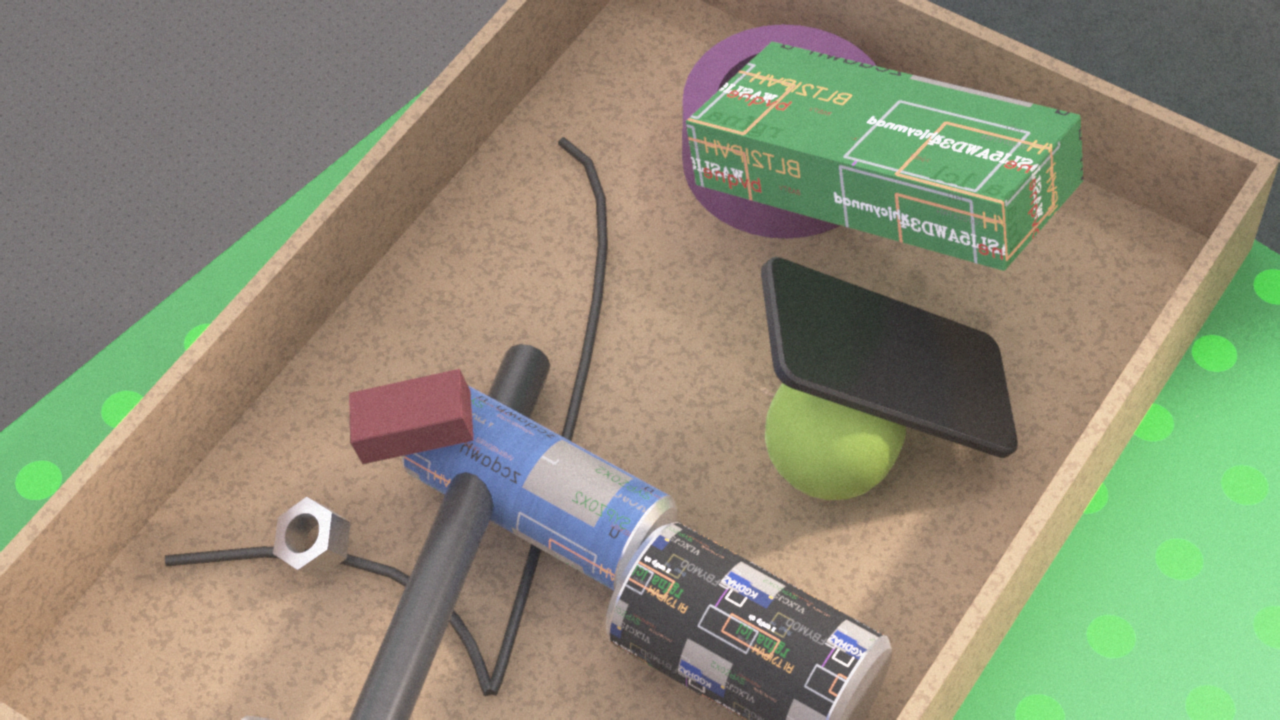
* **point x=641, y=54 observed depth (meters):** 1.39
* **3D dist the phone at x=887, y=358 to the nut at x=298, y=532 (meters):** 0.30
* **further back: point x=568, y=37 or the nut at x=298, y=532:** point x=568, y=37
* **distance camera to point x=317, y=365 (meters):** 1.27
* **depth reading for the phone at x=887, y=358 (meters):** 1.18
